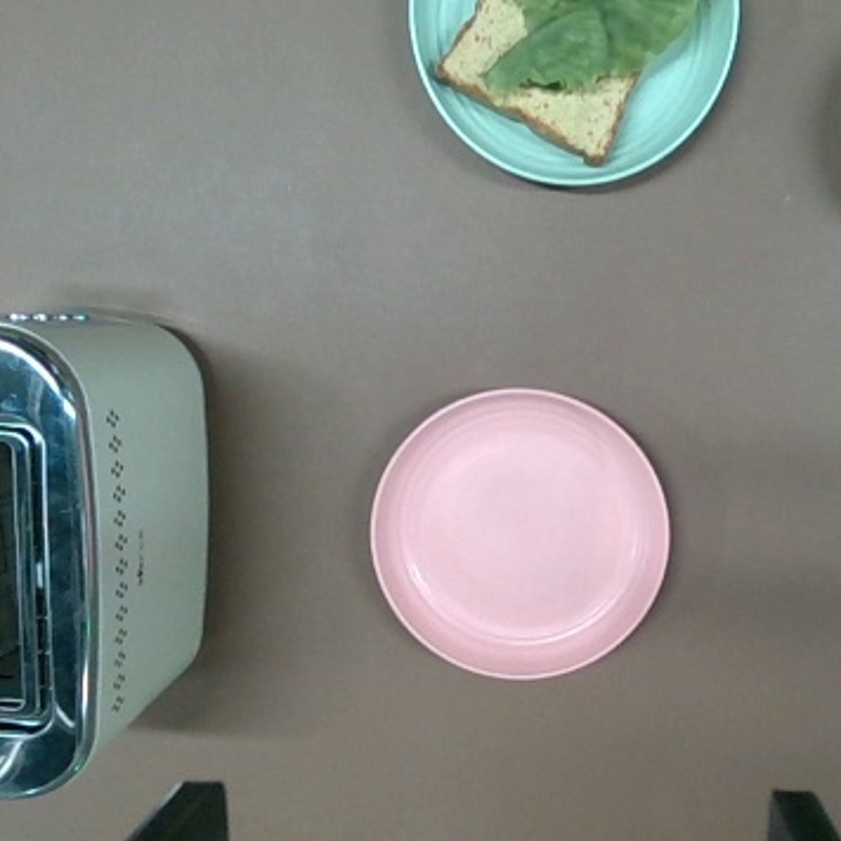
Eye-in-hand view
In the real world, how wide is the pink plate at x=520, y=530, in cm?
19.8 cm
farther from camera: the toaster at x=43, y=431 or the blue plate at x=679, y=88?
the blue plate
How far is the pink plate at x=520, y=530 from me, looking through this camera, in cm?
63.0 cm
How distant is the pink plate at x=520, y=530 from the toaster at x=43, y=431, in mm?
298 mm
